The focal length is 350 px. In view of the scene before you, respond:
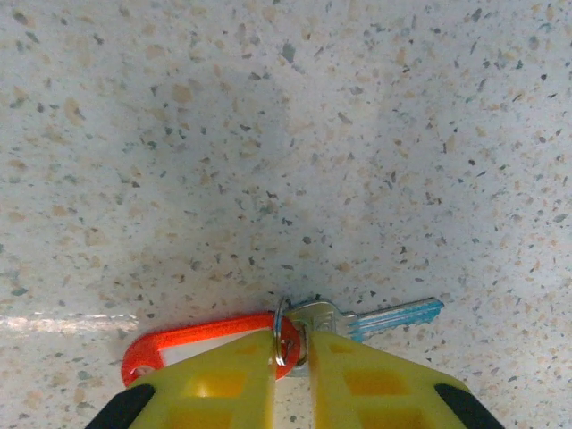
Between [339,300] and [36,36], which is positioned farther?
[339,300]

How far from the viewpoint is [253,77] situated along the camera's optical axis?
8.3 centimetres

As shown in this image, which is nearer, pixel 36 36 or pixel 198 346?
pixel 36 36

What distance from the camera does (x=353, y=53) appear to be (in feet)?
0.281

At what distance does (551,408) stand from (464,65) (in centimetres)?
12.9

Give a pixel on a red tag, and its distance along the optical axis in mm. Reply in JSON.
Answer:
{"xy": [192, 336], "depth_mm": 94}

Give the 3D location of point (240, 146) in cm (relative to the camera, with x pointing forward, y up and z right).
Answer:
(8.6, 1.8, -1.1)

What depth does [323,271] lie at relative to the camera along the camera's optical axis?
0.324 ft

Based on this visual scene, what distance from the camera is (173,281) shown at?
91 millimetres

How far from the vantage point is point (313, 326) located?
0.100 m

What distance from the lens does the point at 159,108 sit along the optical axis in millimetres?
81

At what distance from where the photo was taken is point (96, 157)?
0.081 metres

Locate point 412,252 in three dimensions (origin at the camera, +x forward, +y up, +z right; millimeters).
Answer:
(102, -10, 37)

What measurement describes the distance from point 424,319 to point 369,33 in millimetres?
84

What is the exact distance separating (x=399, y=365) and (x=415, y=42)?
3.03 inches

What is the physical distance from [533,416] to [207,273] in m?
0.132

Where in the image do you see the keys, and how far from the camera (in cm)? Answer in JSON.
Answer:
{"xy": [357, 317], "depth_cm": 10.4}

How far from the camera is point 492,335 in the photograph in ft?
0.380
